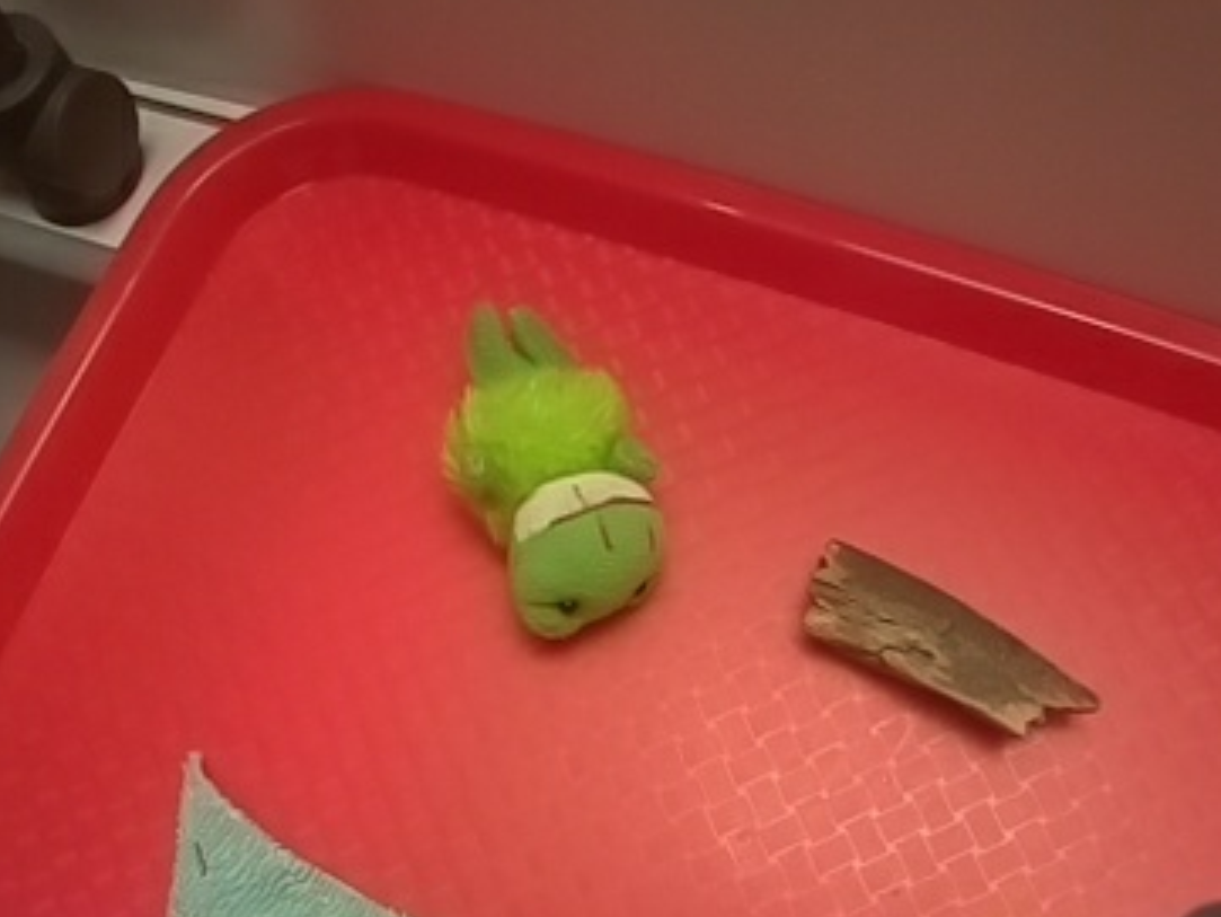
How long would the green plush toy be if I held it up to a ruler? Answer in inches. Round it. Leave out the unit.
3
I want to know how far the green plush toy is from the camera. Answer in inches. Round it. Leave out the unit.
10
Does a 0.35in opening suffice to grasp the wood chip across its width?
no
